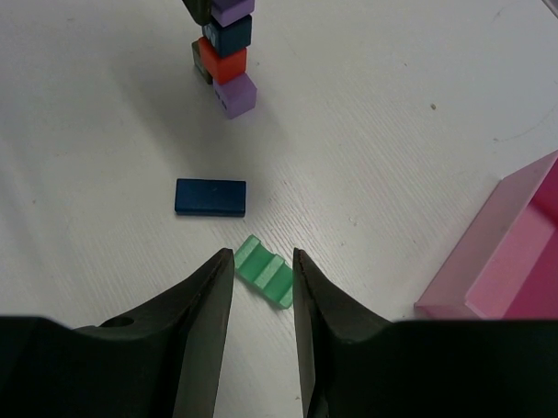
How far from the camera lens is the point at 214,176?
0.329 metres

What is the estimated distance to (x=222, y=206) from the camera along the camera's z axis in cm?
30.8

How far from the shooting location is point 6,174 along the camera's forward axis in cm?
30.8

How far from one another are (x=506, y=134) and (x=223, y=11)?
31.3 cm

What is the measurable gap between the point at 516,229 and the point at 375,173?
14.8cm

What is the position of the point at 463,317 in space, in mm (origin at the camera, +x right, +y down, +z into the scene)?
(137, 80, 263)

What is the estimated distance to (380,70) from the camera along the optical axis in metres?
0.384

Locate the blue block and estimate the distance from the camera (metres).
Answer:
(210,197), 0.309 metres

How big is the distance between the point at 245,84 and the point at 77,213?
7.26 inches

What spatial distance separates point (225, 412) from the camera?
27.6 centimetres

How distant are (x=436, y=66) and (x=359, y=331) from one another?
1.317 feet

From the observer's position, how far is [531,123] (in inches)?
15.28

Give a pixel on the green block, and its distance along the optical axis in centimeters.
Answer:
(266, 271), 28.3 centimeters

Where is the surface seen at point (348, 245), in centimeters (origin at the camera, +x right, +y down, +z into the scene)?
(6.3, 3.3, 32.6)

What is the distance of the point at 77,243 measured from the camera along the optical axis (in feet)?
0.980

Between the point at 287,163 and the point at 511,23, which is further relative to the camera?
the point at 511,23

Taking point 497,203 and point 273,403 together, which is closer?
point 273,403

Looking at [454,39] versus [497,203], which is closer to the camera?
[497,203]

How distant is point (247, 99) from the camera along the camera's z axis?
0.332 metres
